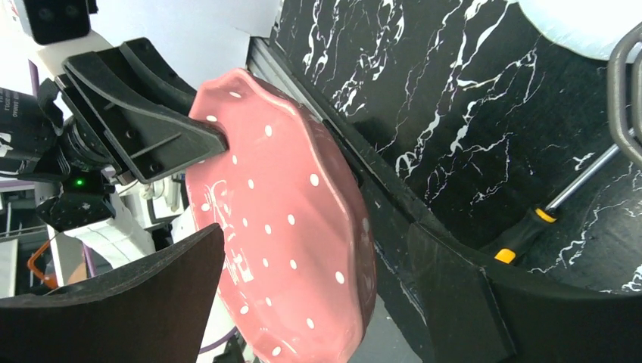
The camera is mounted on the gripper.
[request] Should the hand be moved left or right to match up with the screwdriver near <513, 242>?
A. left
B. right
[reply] B. right
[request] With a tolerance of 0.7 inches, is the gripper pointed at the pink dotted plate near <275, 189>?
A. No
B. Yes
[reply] A. No
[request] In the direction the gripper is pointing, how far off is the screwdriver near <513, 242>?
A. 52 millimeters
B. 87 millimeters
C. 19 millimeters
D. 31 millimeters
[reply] A. 52 millimeters
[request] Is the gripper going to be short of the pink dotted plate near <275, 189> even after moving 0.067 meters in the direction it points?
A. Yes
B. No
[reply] B. No
